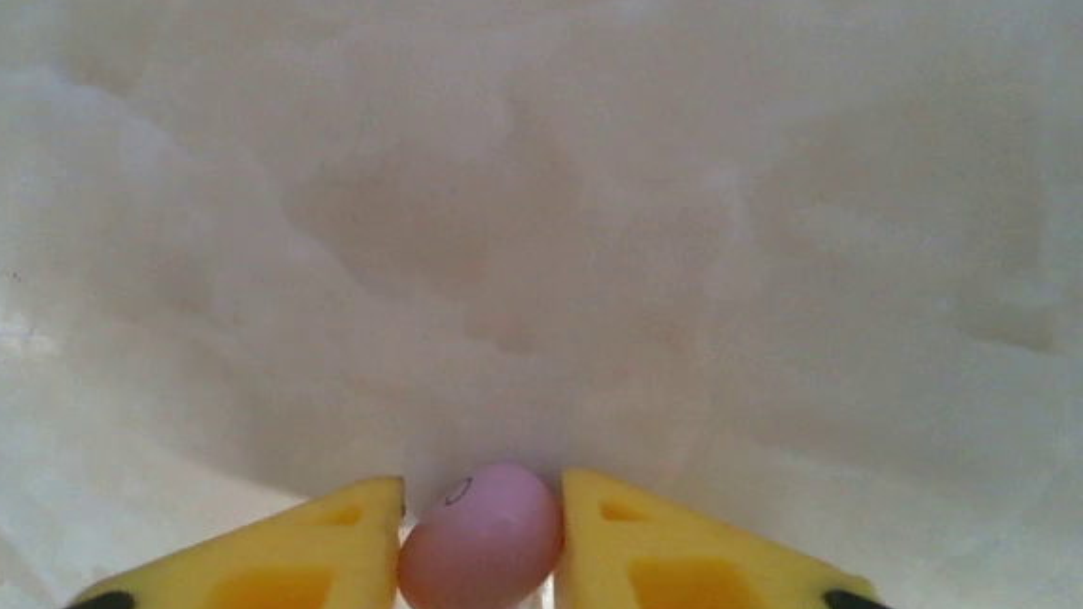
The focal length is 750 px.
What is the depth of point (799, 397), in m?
0.09
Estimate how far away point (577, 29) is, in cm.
8.1
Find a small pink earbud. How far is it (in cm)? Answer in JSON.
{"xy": [480, 545], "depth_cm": 8.3}
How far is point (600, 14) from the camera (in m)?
0.08
